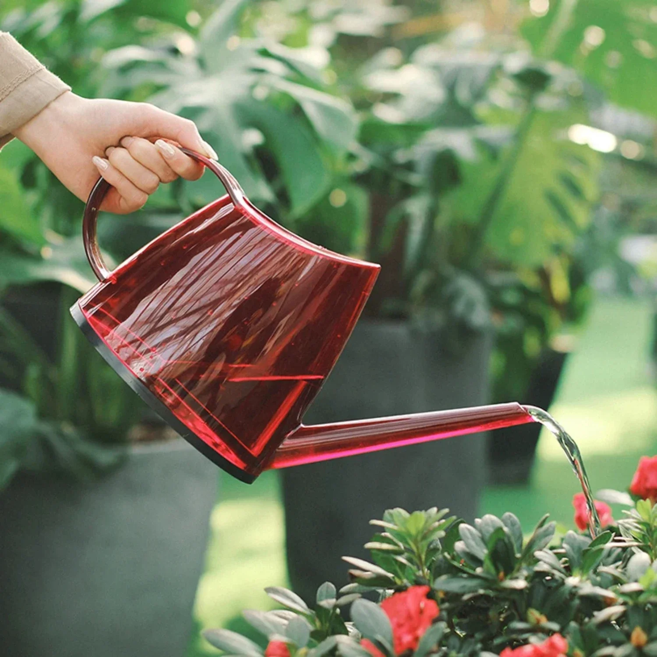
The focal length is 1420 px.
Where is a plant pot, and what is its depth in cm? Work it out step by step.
Location: (386, 474)
Endpoints: (297, 592), (480, 333)
Apparent size = √((480 − 297)² + (592 − 333)²) = 317 px
Physical size ≈ 47.5 cm
Distance = focal length × physical size ÷ apparent size = 1420 × 47.5 ÷ 317 = 212.8 cm
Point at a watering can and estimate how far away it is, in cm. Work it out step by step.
Location: (245, 336)
Endpoints: (84, 244), (531, 421)
Apparent size = √((531 − 84)² + (421 − 244)²) = 481 px
Physical size ≈ 32.0 cm
Distance = focal length × physical size ÷ apparent size = 1420 × 32.0 ÷ 481 = 94.5 cm
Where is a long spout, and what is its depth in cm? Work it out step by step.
Location: (390, 433)
Endpoints: (274, 454), (526, 411)
Apparent size = √((526 − 274)² + (454 − 411)²) = 256 px
Physical size ≈ 17.3 cm
Distance = focal length × physical size ÷ apparent size = 1420 × 17.3 ÷ 256 = 96.0 cm
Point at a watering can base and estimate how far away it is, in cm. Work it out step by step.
Location: (154, 400)
Endpoints: (70, 312), (252, 483)
Apparent size = √((252 − 70)² + (483 − 312)²) = 250 px
Physical size ≈ 16.5 cm
Distance = focal length × physical size ÷ apparent size = 1420 × 16.5 ÷ 250 = 93.7 cm
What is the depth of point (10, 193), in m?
1.726
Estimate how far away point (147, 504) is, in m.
1.748
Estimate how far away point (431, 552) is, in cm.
95.2
